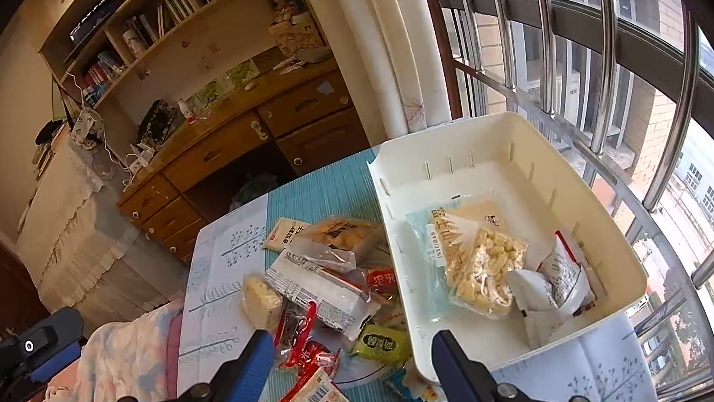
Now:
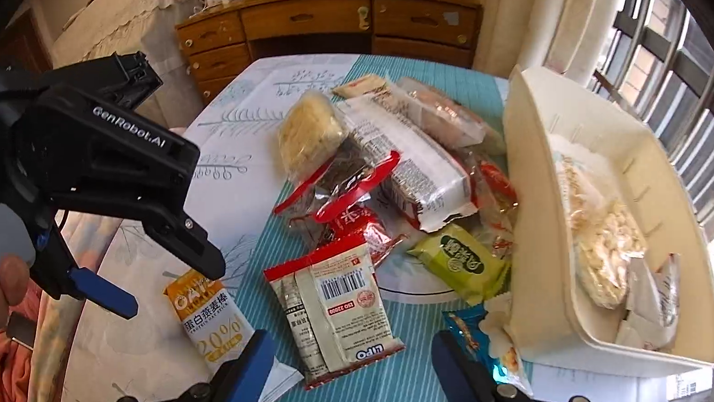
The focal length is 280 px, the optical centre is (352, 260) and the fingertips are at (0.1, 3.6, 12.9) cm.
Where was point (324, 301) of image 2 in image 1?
out of view
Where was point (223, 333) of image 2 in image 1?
out of view
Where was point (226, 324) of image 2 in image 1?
out of view
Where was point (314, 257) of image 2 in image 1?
[298, 385]
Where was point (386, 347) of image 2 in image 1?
out of view
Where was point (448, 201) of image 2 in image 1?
[357, 314]
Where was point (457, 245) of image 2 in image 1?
[375, 337]
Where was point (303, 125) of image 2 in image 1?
[255, 303]
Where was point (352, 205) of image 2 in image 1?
[304, 347]
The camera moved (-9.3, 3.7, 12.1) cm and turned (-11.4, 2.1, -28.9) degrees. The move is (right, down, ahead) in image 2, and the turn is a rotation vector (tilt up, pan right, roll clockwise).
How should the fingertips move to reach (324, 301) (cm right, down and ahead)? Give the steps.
In image 1: out of view, so can't triangulate
Depth by eye ≈ 17.1 cm
Right of the camera = (x − centre x) × depth ÷ focal length = (324 − 352) × 17.1 ÷ 280 = -1.7 cm
Down from the camera = (y − centre y) × depth ÷ focal length = (301 − 260) × 17.1 ÷ 280 = 2.5 cm
Offset = (right, down, depth) − fingertips = (-1.7, 2.5, 17.1) − (0.1, 3.6, 12.9) = (-1.8, -1.1, 4.2) cm
Is that point where the fingertips would close? no
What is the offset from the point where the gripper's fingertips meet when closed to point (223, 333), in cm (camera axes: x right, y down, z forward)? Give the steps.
In image 1: out of view, so can't triangulate
Depth by eye ≈ 17.0 cm
Right of the camera ≈ -8.7 cm
Down from the camera ≈ 4.9 cm
Offset = (right, down, depth) − fingertips = (-8.7, 4.9, 17.0) − (0.1, 3.6, 12.9) = (-8.8, 1.3, 4.1) cm
Is that point where the fingertips would close? no
